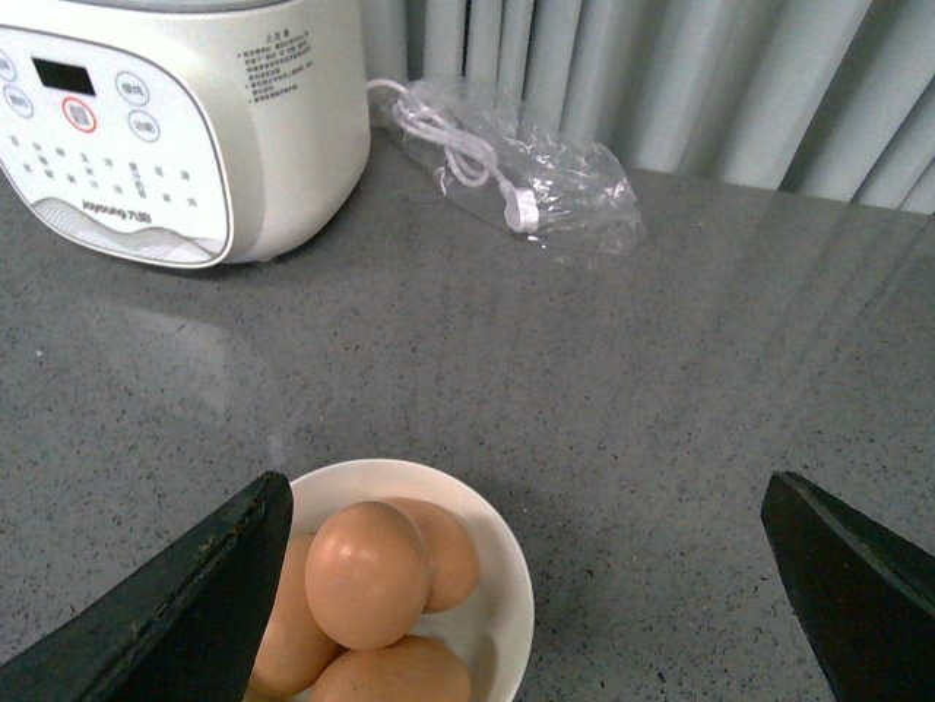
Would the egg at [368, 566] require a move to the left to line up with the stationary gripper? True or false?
false
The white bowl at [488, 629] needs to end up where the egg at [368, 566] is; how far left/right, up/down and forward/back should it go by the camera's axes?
4.0 cm to the left, then 4.0 cm up, then 4.3 cm back
